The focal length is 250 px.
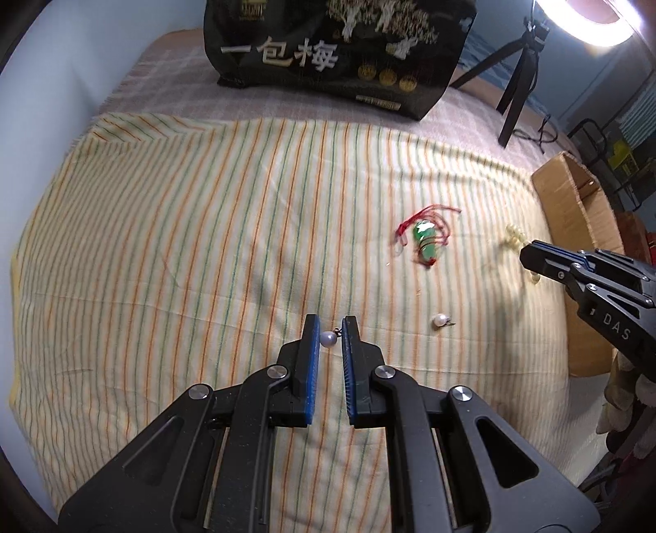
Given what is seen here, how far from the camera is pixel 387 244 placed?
171mm

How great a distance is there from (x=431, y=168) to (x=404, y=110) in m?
0.078

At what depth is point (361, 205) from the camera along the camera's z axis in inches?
6.97

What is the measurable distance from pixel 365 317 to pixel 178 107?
0.849ft

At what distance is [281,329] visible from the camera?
0.140m

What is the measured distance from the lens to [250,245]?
15.3 cm

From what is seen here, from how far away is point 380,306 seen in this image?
15.5cm

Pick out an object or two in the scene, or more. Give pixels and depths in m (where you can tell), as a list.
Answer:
- pearl earring (328, 339)
- striped cloth (163, 245): 0.140 m

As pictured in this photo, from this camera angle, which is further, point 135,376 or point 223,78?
point 223,78

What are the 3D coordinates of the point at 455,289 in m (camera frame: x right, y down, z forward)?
(0.093, 0.023, 0.169)

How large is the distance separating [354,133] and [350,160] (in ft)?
0.112

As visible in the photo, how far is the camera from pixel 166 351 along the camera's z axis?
0.397 ft

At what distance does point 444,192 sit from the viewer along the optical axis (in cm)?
19.7

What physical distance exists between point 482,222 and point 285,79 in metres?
0.232

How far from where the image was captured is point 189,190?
156 mm

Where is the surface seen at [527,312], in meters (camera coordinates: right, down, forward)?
(0.181, 0.049, 0.173)

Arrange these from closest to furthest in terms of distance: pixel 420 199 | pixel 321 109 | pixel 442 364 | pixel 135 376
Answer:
pixel 135 376
pixel 442 364
pixel 420 199
pixel 321 109

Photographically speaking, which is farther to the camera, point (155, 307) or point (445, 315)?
point (445, 315)
